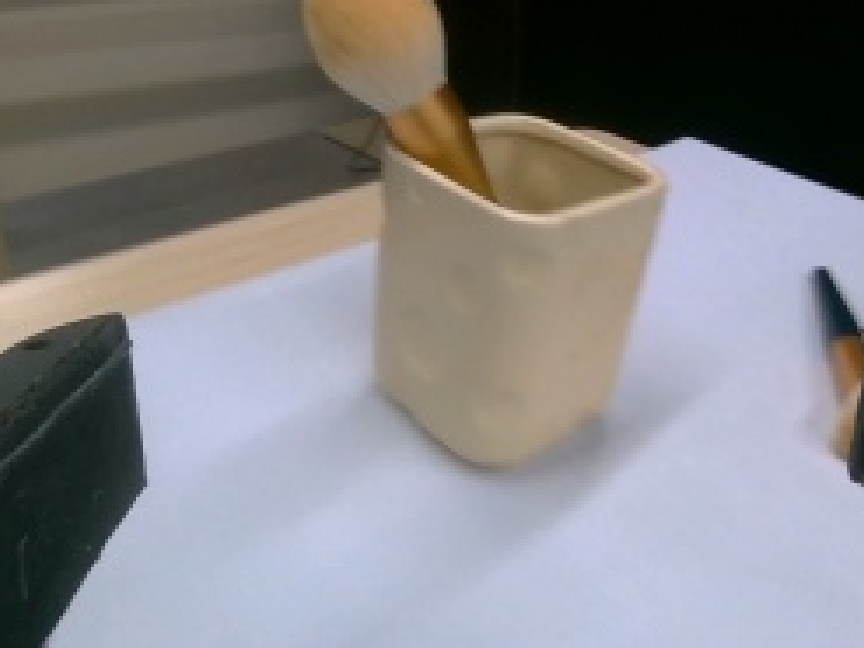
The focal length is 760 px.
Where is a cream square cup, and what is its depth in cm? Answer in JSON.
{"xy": [508, 274], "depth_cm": 23.9}
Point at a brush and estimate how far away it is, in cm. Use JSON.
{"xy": [372, 15], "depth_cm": 23.3}
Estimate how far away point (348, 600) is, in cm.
23.6
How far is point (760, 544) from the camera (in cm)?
27.1
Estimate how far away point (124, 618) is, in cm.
22.4
